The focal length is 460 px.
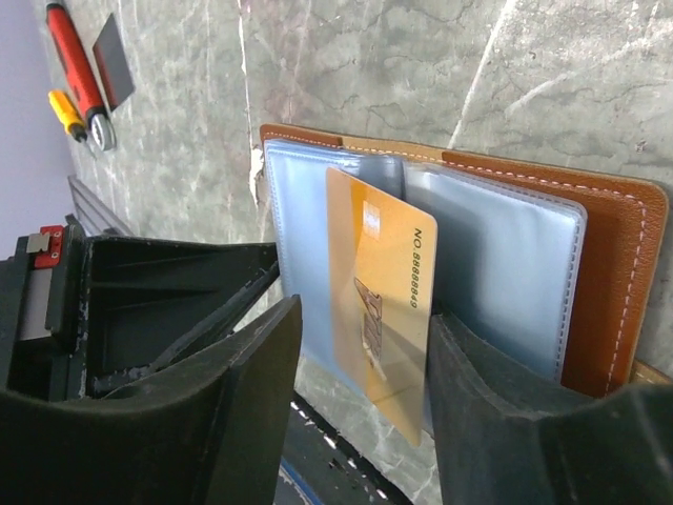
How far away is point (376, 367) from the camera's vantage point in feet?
0.506

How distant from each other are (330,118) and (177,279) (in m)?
0.095

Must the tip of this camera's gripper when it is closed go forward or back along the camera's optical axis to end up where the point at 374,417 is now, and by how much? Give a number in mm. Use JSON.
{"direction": "forward", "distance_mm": 54}

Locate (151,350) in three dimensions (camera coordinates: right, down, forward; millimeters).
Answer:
(-70, 37, 180)

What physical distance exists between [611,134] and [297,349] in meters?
0.105

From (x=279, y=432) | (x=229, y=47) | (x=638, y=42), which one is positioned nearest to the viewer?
(x=638, y=42)

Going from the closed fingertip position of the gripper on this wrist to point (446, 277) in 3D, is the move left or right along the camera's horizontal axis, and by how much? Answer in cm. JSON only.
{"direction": "right", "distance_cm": 2.3}

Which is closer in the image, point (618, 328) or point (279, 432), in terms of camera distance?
point (618, 328)

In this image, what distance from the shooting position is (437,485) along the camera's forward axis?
17.9 cm

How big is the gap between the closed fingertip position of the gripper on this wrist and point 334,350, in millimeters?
36

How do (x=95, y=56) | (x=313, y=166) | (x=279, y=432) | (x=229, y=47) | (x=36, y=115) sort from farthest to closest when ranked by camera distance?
(x=36, y=115) → (x=95, y=56) → (x=229, y=47) → (x=313, y=166) → (x=279, y=432)

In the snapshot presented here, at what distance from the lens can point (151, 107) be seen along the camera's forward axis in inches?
12.82

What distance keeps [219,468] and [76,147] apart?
619mm

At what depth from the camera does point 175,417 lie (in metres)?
0.062

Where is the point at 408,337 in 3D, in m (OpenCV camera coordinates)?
(0.021, 0.025, 0.134)

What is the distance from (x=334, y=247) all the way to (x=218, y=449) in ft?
0.272

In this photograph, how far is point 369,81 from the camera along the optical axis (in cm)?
14.8

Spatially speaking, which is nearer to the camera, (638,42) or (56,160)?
(638,42)

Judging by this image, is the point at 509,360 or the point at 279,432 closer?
the point at 509,360

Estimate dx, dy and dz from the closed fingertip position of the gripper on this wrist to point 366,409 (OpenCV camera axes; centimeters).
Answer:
(0.6, 5.3, 5.8)

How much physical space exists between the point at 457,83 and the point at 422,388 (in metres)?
0.088

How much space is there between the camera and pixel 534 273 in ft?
0.333

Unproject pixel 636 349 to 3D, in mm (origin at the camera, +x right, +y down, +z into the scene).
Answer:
(70, 23, 100)

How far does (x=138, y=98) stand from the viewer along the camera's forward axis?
1.122 ft

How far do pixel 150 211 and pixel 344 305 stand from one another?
0.967 feet

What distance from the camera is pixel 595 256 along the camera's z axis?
99mm

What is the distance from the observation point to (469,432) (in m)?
0.075
